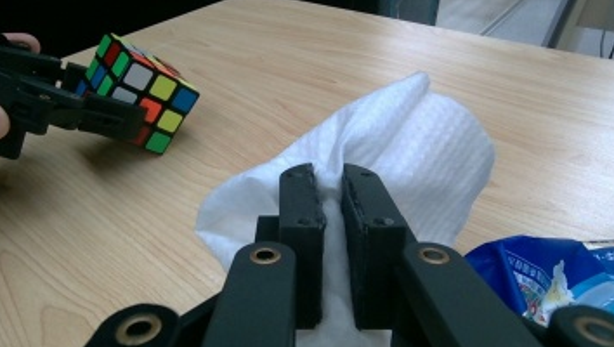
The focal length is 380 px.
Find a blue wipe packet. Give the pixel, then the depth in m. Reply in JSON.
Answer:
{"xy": [597, 281], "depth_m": 0.170}

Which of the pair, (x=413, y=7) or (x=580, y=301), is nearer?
(x=580, y=301)

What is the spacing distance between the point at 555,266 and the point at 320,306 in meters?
0.124

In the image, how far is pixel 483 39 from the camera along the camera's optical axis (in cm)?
42.6

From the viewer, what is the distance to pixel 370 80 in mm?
361

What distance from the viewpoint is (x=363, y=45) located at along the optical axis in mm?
423

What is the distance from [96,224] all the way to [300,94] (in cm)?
19.9

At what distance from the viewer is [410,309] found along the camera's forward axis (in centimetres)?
7.1

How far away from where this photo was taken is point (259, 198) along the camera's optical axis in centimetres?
11.7

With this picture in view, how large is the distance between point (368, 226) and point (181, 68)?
37.4 centimetres

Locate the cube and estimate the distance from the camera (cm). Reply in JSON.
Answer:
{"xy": [141, 91], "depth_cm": 24.8}

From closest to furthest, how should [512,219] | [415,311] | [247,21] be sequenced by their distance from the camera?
[415,311]
[512,219]
[247,21]

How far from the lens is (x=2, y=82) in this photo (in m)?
0.183

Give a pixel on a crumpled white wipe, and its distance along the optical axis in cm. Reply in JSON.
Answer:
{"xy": [415, 139], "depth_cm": 13.6}

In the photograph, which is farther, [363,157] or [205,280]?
[205,280]

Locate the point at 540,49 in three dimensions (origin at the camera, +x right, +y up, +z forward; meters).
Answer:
(0.244, 0.130, 0.399)

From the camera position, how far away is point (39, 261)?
0.209 metres

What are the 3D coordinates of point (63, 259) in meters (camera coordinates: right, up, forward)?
(-0.140, -0.049, 0.210)

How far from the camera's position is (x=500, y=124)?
297mm

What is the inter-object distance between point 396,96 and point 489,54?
0.302 metres
